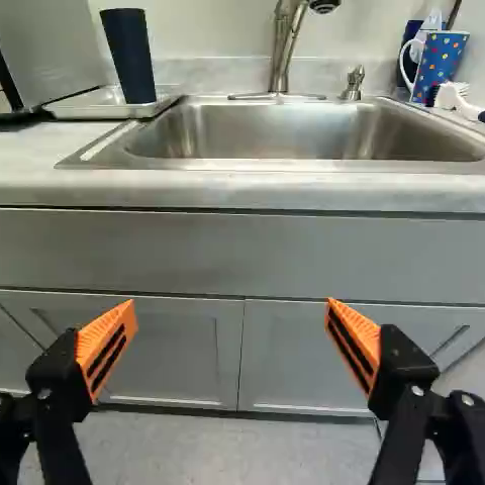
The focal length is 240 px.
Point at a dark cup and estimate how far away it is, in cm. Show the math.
Pixel: (129, 60)
Edges: (112, 58), (150, 53)
Size in the image = √((150 - 112)² + (58 - 53)²) = 38 px
True size ≈ 7.6 cm
Distance from the camera = focal length × true size / size in the image = 240 × 7.6 / 38 = 48.0 cm
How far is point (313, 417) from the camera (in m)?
0.82
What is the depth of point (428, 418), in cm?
9.6
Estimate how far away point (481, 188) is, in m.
0.25
